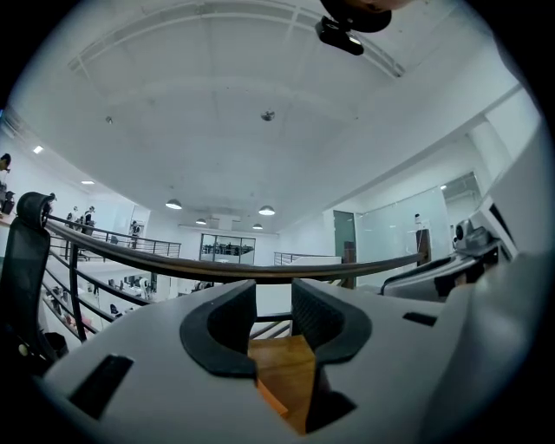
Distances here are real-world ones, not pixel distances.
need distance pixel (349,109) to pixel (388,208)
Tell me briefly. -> From pixel (349,109) to pixel (388,208) it is 285 cm.
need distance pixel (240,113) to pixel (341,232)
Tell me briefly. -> From pixel (240,113) to pixel (341,232) it is 386 cm.
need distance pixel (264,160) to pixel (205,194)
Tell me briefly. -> From pixel (264,160) to pixel (205,194) it is 278 cm.
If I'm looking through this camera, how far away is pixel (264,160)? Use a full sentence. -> From the viewpoint of this photo, pixel (264,160) is 337 cm away.
